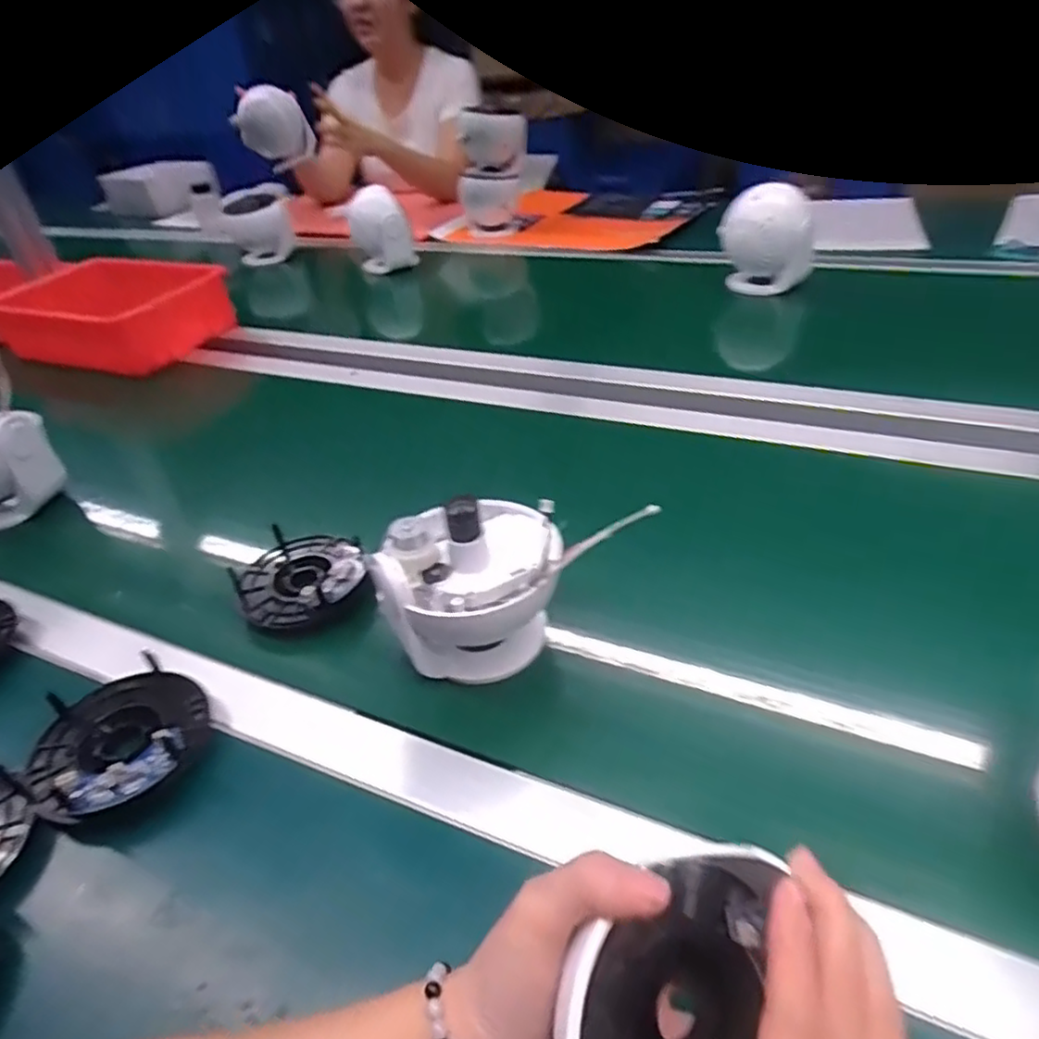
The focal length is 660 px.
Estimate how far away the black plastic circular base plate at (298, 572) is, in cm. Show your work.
Edge pixels: (228, 573), (368, 573)
Real size ≈ 11.1 cm
Apparent size = 368 − 228 = 140 px
Depth = focal length × real size ÷ apparent size = 660 × 11.1 ÷ 140 = 52.3 cm
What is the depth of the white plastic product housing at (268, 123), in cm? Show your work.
Edge pixels: (251, 87), (293, 168)
Real size ≈ 17.6 cm
Apparent size = √((293 − 251)² + (168 − 87)²) = 91 px
Depth = focal length × real size ÷ apparent size = 660 × 17.6 ÷ 91 = 127.6 cm
